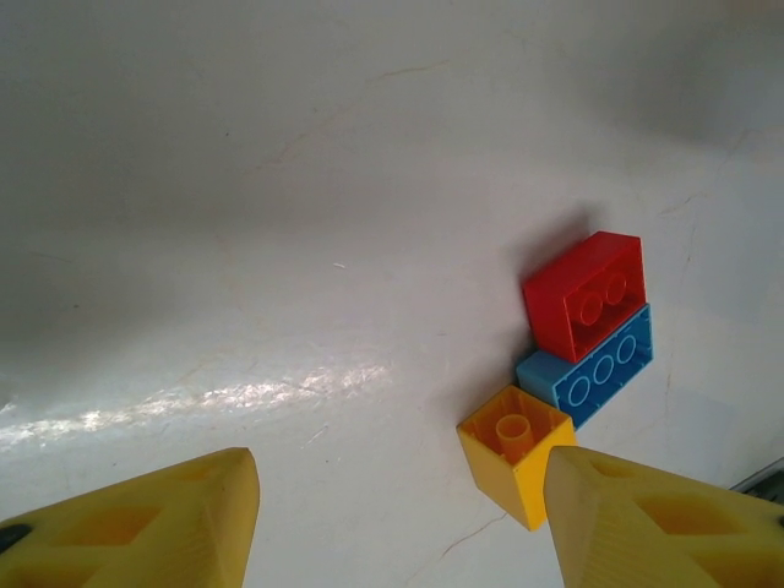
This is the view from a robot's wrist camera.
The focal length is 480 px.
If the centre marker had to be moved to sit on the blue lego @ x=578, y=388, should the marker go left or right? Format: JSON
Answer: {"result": "right"}
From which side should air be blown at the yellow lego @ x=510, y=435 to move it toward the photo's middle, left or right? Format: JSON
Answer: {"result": "right"}
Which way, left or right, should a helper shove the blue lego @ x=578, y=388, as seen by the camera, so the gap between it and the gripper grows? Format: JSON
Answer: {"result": "right"}
